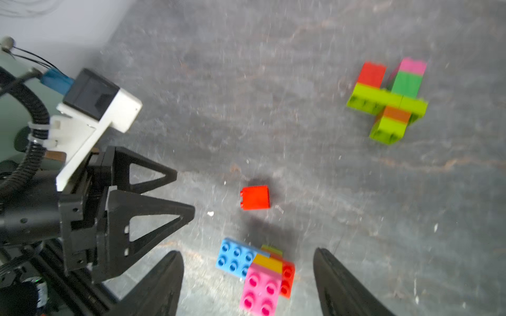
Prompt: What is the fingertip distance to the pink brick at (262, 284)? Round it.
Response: roughly 8 cm

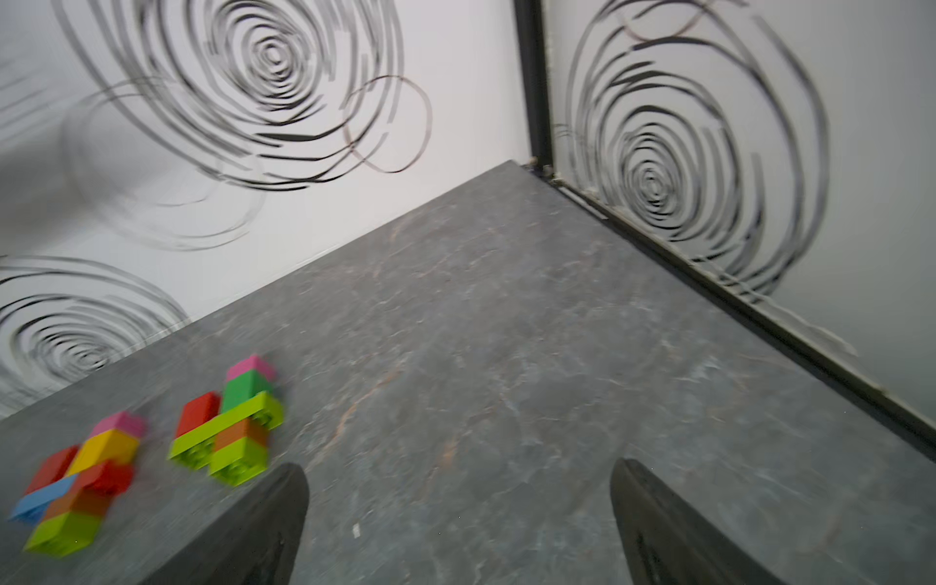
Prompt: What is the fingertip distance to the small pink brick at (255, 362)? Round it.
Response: roughly 35 cm

